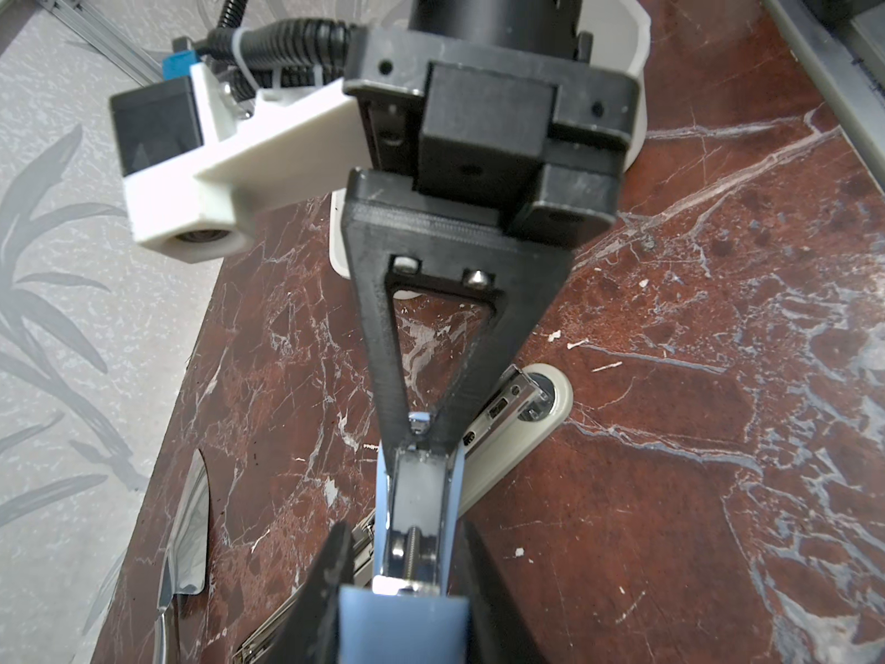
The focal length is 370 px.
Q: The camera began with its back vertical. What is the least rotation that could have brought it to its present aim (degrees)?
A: 48 deg.
